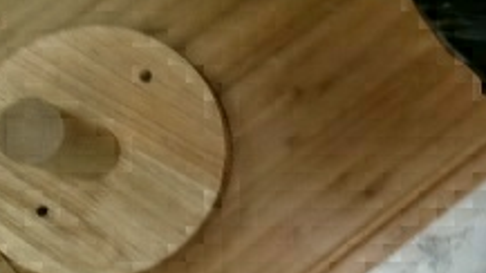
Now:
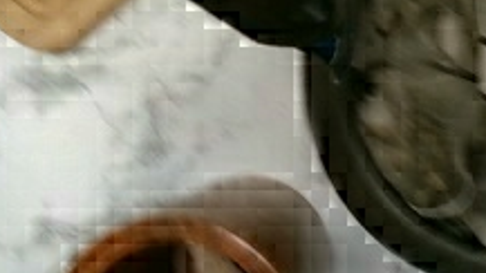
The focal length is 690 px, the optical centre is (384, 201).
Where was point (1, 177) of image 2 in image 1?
out of view
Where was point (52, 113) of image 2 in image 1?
out of view
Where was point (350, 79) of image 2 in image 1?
out of view
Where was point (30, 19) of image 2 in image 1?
out of view
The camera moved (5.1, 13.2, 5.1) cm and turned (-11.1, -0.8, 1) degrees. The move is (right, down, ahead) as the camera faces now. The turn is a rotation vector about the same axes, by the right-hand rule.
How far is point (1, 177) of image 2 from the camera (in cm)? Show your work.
In image 1: out of view, so can't triangulate
Depth ≈ 38.6 cm
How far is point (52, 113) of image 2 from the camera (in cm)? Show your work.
In image 1: out of view, so can't triangulate
Depth ≈ 38.1 cm
